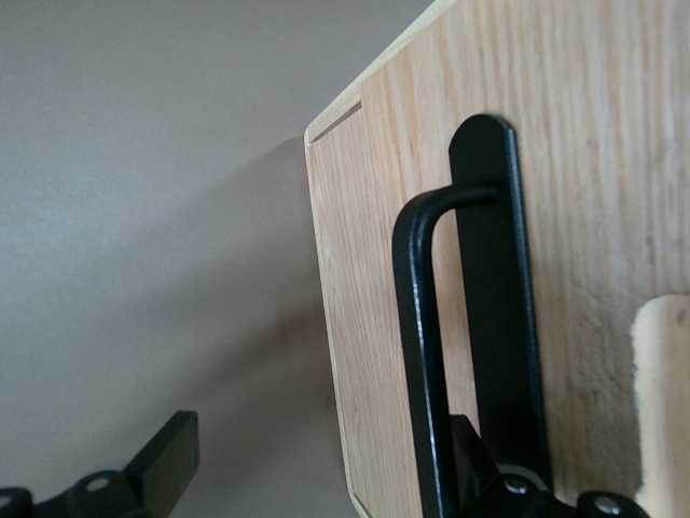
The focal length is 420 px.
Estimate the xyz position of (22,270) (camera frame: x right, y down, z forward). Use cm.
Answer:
(-22.8, 0.4, 29.1)

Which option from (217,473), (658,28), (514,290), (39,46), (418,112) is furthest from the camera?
(217,473)

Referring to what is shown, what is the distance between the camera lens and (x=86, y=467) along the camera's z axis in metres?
0.312

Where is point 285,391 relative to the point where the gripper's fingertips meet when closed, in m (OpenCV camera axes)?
(-0.043, 0.058, 0.203)

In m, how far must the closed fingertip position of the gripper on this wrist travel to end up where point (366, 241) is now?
0.109

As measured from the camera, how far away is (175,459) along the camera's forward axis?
129 mm

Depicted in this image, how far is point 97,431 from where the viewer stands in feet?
1.026

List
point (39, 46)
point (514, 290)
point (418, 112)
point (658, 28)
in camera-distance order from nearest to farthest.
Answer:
point (658, 28) < point (514, 290) < point (418, 112) < point (39, 46)

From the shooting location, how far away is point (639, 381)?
0.100m

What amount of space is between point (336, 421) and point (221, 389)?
0.363 ft

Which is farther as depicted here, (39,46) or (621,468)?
(39,46)

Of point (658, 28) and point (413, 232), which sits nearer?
point (658, 28)

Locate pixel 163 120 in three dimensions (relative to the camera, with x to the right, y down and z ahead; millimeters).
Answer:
(-141, -110, 319)

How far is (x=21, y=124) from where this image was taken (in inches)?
11.25

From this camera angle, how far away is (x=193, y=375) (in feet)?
1.104

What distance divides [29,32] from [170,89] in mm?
91

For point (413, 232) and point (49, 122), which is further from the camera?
point (49, 122)

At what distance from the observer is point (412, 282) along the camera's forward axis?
123 mm

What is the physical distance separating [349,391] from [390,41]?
0.312 meters

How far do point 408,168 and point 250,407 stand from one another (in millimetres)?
259

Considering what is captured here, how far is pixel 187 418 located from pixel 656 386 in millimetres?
135

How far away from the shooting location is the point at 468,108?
14.6 cm

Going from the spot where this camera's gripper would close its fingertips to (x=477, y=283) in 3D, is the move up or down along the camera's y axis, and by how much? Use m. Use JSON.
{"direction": "up", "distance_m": 0.046}

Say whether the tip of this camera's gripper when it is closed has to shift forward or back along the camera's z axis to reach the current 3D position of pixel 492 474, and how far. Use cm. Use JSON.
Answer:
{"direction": "back", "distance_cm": 5.6}

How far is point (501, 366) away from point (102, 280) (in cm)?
28.9

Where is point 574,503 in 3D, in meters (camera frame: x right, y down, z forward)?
(0.068, 0.072, 0.126)

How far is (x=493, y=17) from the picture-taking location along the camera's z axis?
0.130 m
